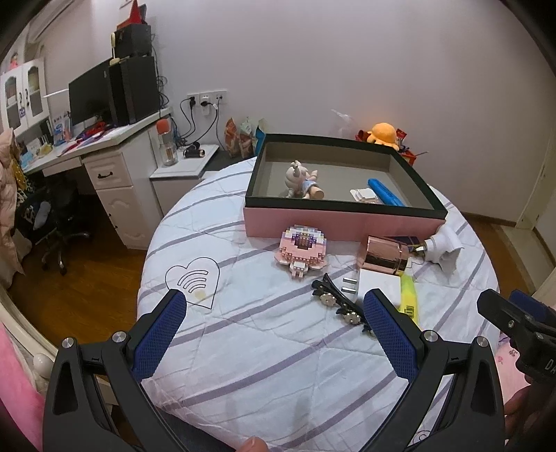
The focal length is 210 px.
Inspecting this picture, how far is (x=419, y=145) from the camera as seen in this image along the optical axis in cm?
110.5

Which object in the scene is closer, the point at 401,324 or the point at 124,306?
the point at 401,324

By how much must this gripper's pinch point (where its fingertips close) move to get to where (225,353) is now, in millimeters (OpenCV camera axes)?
(-42, 74, 32)

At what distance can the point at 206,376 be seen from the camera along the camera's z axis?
0.477 feet

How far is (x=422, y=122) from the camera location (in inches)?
39.34

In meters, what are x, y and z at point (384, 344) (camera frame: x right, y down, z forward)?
(0.051, 0.053, 0.078)

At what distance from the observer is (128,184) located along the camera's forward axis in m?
0.845

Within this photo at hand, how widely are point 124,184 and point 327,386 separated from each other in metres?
1.096

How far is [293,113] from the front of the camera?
1092 mm

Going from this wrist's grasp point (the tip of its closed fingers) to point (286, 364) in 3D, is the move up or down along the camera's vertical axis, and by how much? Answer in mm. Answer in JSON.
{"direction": "down", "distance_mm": 81}

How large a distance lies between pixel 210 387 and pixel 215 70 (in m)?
1.329

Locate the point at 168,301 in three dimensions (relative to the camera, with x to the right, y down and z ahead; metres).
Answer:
(-0.051, 0.035, 0.091)

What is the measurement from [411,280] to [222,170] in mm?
378

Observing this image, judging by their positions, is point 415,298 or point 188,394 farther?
point 415,298

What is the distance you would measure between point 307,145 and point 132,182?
86.7 cm

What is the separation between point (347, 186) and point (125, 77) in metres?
1.117

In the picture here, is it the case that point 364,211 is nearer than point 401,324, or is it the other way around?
point 401,324

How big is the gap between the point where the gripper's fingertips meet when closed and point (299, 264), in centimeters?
9.8

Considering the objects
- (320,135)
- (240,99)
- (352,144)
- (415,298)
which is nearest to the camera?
(415,298)

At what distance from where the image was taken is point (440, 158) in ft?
3.720

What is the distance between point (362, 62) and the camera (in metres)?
0.832

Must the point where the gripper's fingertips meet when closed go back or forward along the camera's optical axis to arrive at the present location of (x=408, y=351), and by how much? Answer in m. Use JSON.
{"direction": "back", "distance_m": 0.072}

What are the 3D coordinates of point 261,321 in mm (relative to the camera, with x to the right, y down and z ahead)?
(-11, 87, 188)

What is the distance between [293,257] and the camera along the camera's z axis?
0.741ft

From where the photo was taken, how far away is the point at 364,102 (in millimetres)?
994

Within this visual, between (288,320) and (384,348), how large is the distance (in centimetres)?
12.3

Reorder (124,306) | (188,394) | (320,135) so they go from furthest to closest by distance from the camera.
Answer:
1. (320,135)
2. (124,306)
3. (188,394)
